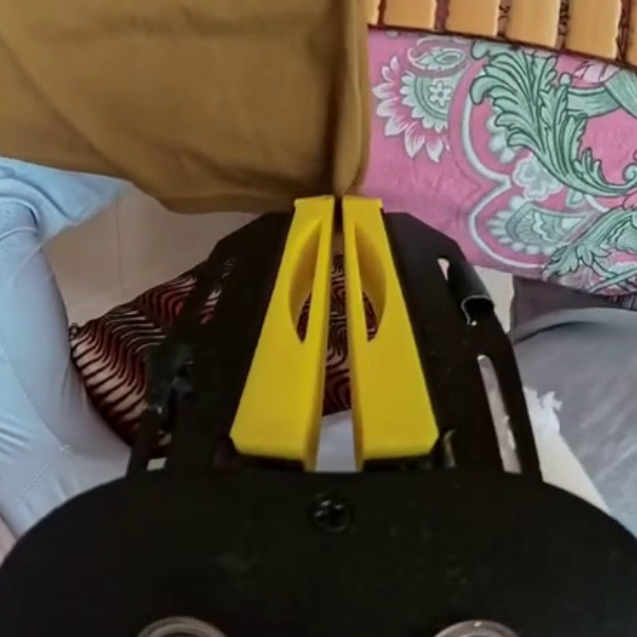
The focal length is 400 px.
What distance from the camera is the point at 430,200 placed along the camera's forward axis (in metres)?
0.189

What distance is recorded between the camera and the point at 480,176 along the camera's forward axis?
0.563ft

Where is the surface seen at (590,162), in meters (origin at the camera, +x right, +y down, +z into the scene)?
(0.125, -0.063, 0.146)

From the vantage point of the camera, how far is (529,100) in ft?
0.464

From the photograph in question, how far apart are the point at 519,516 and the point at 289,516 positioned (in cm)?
3.1

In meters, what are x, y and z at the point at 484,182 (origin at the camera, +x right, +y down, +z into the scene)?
(0.080, -0.062, 0.172)

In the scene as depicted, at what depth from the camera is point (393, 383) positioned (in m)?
0.073

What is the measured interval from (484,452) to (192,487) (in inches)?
1.79

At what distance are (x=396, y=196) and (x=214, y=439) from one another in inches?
6.36

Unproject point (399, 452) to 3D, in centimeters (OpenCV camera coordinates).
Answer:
(1.3, 2.2, 6.5)

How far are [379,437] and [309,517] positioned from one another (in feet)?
0.062

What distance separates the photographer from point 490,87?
0.145 meters

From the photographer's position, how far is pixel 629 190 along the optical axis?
0.146 m

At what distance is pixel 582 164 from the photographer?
149mm

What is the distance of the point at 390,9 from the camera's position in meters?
0.135

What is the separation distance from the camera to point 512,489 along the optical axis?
0.175 ft
